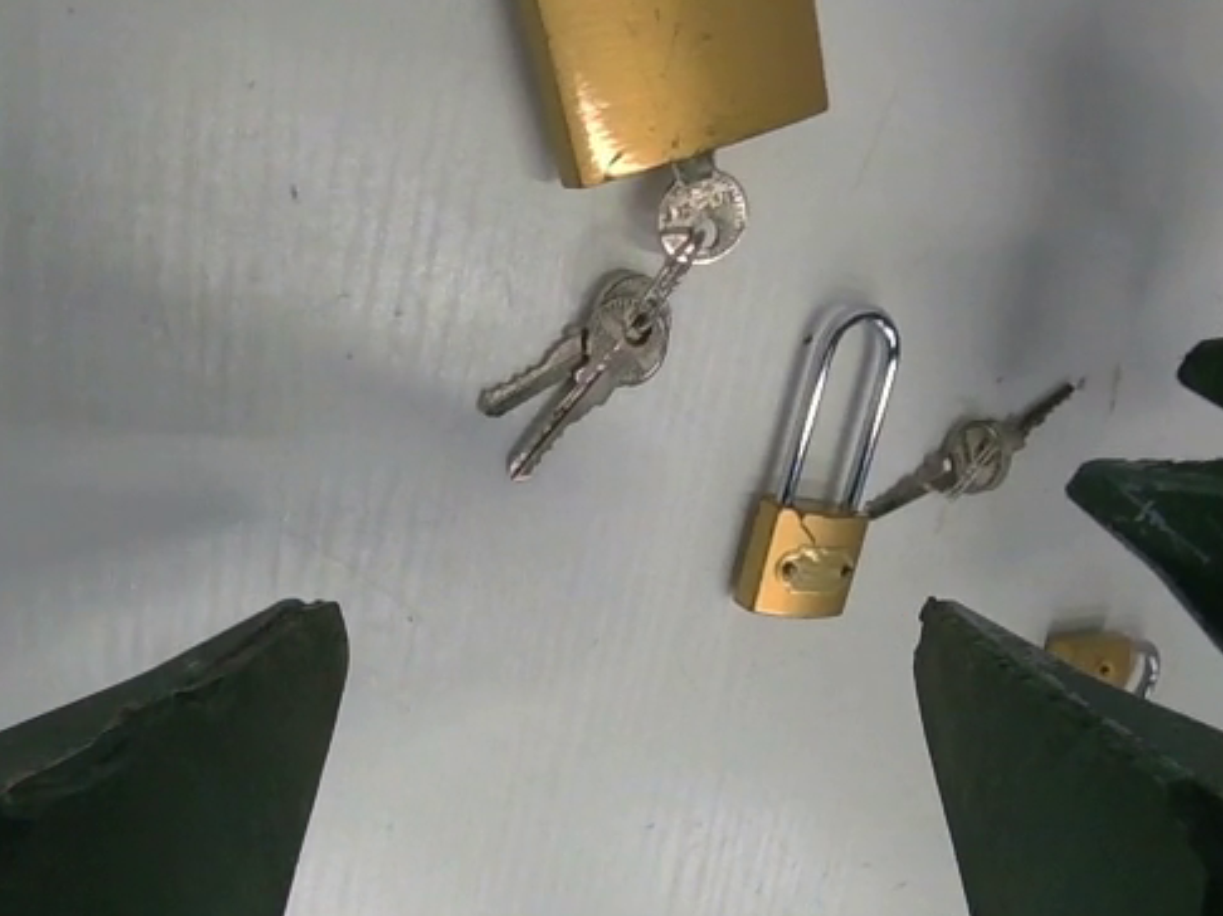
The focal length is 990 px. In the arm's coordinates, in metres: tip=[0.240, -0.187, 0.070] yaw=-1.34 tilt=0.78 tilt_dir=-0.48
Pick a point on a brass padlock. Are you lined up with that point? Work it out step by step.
Brass padlock: pixel (804, 547)
Going straight down, the gripper lands at: (475, 518)
Error right in the image ≈ 0.074 m
Error up in the image ≈ -0.017 m
Image right, in the arm's axes = (cos(yaw), sin(yaw)) = (cos(-1.34), sin(-1.34)) = (0.229, -0.973)
Image up, in the arm's axes = (-sin(yaw), cos(yaw)) = (0.973, 0.229)
Move = error right × image right + error up × image up = 0.074 × (0.229, -0.973) + (-0.017) × (0.973, 0.229) = (0.000, -0.076) m
New position = tip + move = (0.240, -0.187) + (0.000, -0.076) = (0.240, -0.263) m
Length of the move = √(0.000² + (-0.076)²) = 0.076 m
Lined up (within 0.02 m)? 0.076 ≥ 0.02, so no
